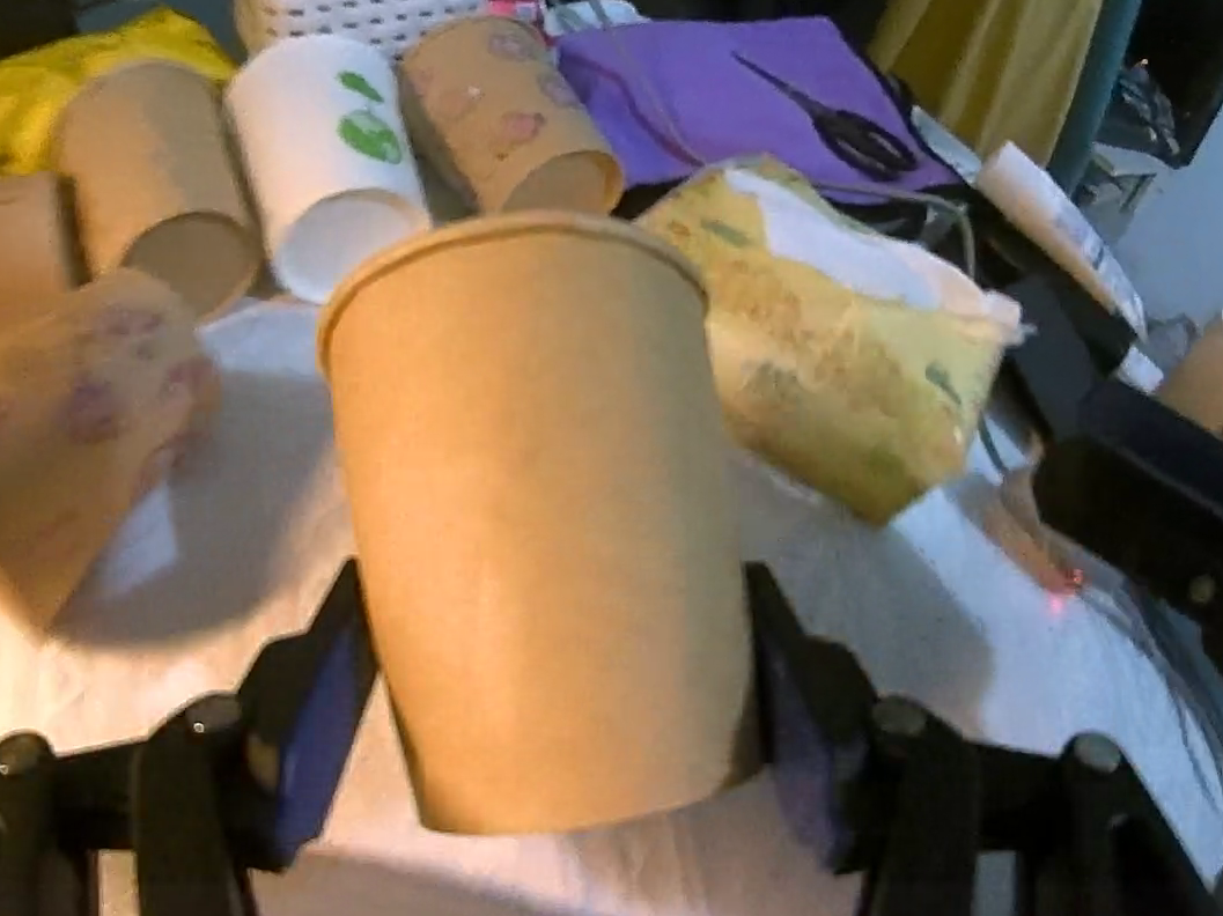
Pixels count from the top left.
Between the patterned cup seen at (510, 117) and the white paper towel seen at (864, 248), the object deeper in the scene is the patterned cup.
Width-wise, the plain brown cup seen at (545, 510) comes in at 6 centimetres.
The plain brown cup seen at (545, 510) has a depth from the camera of 9 centimetres.
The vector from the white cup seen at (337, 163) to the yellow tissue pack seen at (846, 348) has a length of 16 centimetres.
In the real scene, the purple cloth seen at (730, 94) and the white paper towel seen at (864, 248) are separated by 17 centimetres, point to point.
